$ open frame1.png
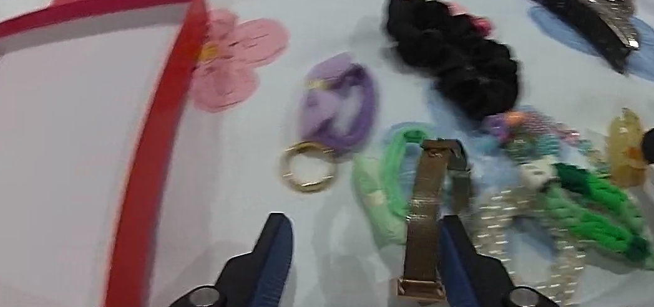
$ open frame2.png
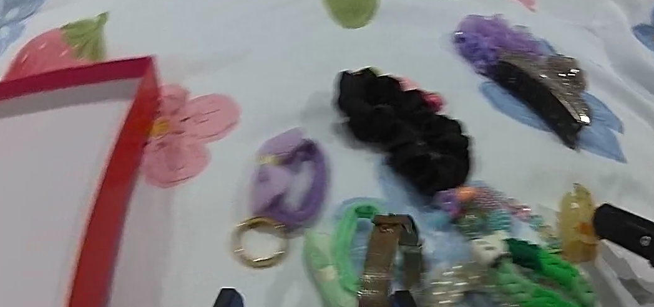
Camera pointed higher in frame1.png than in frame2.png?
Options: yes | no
no
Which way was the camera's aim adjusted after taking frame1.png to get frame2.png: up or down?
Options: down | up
up
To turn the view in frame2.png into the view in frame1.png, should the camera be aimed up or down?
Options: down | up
down
